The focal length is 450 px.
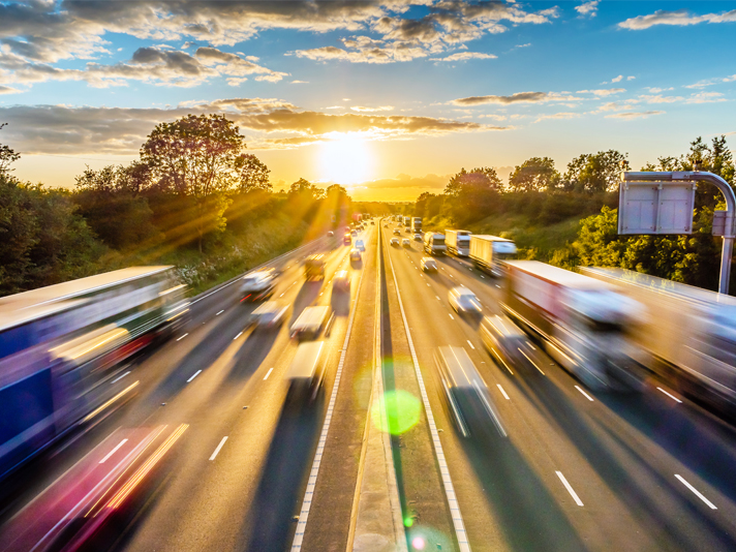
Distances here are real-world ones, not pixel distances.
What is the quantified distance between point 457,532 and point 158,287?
18921 mm

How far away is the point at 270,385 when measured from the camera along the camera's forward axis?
17.4 m

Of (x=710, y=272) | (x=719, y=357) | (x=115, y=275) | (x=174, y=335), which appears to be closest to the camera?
(x=719, y=357)

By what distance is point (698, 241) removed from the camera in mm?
31188

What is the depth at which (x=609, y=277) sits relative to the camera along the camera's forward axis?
77.1ft

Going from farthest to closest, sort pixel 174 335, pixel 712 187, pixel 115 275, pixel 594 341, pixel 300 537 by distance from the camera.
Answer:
pixel 712 187
pixel 174 335
pixel 115 275
pixel 594 341
pixel 300 537

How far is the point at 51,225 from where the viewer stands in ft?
95.1

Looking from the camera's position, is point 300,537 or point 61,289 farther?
point 61,289

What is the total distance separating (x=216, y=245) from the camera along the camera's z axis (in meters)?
54.4

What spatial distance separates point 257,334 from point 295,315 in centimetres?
430

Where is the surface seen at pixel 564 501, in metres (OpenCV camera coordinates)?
(4.47, 5.13, 10.13)

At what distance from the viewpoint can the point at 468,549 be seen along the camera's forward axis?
862 cm

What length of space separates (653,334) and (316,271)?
32567 millimetres

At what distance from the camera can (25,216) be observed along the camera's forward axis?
25210 millimetres

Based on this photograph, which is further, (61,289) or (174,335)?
(174,335)

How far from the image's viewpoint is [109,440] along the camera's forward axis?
13.1 metres

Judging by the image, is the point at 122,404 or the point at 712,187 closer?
the point at 122,404

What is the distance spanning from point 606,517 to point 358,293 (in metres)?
27.5

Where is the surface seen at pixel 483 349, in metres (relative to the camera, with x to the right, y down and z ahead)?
(5.49, 3.53, 21.26)

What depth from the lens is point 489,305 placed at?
101 feet

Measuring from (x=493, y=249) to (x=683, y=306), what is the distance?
90.4 ft

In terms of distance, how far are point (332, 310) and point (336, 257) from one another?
32921 millimetres

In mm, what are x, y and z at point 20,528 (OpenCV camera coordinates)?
(-7416, 5390, 9489)
